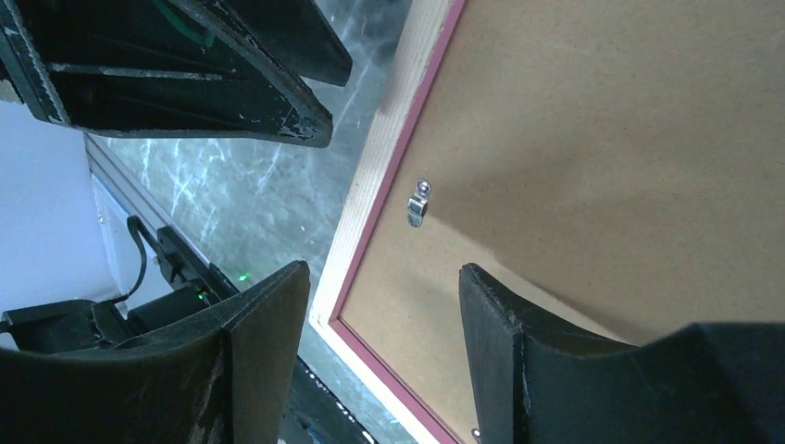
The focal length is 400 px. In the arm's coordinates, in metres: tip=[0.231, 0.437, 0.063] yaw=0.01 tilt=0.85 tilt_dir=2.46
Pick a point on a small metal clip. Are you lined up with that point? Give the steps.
Small metal clip: at (417, 201)
Going straight down, the gripper lands at: (443, 239)
Error right in the image ~ -0.013 m
Error up in the image ~ 0.014 m
Image right, in the arm's axes = (cos(yaw), sin(yaw)) = (cos(0.01), sin(0.01)) = (1.000, 0.010)
Image up, in the arm's axes = (-sin(yaw), cos(yaw)) = (-0.010, 1.000)
Move = error right * image right + error up * image up = -0.013 * (1.000, 0.010) + 0.014 * (-0.010, 1.000) = (-0.013, 0.014) m
New position = tip + move = (0.231, 0.437) + (-0.013, 0.014) = (0.218, 0.451) m
Distance to move = sqrt((-0.013)**2 + 0.014**2) = 0.019 m
Lined up (within 0.02 m)? 0.019 < 0.02, so yes
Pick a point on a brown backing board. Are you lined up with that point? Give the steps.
Brown backing board: at (595, 152)
Going straight down, the gripper lands at: (443, 239)
Error right in the image ~ 0.055 m
Error up in the image ~ 0.045 m
Image right, in the arm's axes = (cos(yaw), sin(yaw)) = (cos(0.01), sin(0.01)) = (1.000, 0.010)
Image up, in the arm's axes = (-sin(yaw), cos(yaw)) = (-0.010, 1.000)
Move = error right * image right + error up * image up = 0.055 * (1.000, 0.010) + 0.045 * (-0.010, 1.000) = (0.055, 0.046) m
New position = tip + move = (0.231, 0.437) + (0.055, 0.046) = (0.286, 0.483) m
Distance to move = sqrt(0.055**2 + 0.046**2) = 0.072 m
Lined up (within 0.02 m)? 0.072 >= 0.02, so no
